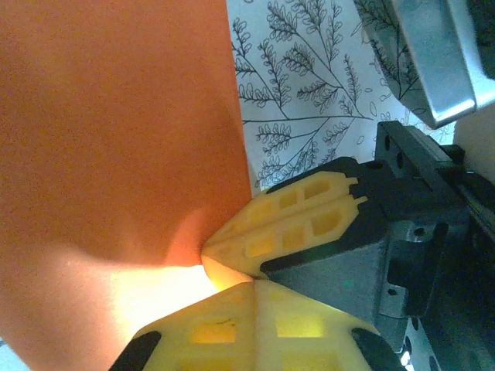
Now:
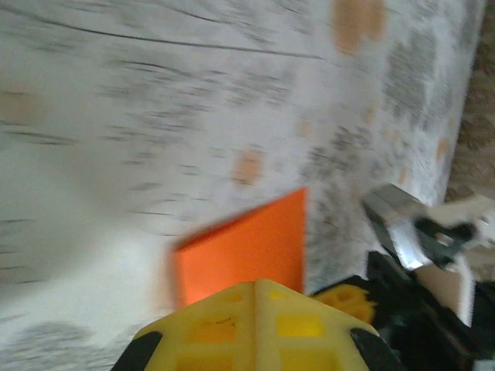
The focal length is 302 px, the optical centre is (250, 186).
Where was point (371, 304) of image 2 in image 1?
[357, 202]
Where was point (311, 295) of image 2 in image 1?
[268, 192]
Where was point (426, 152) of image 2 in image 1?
out of view
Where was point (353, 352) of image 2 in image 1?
on the gripper
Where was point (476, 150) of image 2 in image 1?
out of view
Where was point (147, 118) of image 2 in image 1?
out of view
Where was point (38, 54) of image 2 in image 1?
out of view
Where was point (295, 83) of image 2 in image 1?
out of view
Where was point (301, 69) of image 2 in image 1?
out of view
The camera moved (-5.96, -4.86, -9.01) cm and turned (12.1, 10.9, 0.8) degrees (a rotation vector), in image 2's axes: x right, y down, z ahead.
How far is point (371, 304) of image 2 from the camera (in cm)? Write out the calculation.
In image 1: (357, 202)
Lens distortion: small
With the camera's turn undone = (357, 202) rotated by (-12.1, -10.9, -0.8) degrees = (299, 264)
Disparity in x = 299 - 371 = -72 px
Pixels from centre = 299 - 250 = 49 px
Depth = (focal length · move right - pixels from centre · move ahead) / disparity = (302 · (-5.96) - 49 · (-9.01)) / (-72) = (-1799.92 - (-441.49)) / (-72) = -1358.43 / (-72) = 18.9 cm
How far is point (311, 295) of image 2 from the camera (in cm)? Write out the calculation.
In image 1: (268, 192)
Lens distortion: small
With the camera's turn undone = (268, 192) rotated by (-12.1, -10.9, -0.8) degrees = (210, 258)
Disparity in x = 210 - 311 = -101 px
Pixels from centre = 210 - 250 = -40 px
Depth = (focal length · move right - pixels from centre · move ahead) / disparity = (302 · (-5.96) - (-40) · (-9.01)) / (-101) = (-1799.92 - 360.4) / (-101) = -2160.32 / (-101) = 21.4 cm
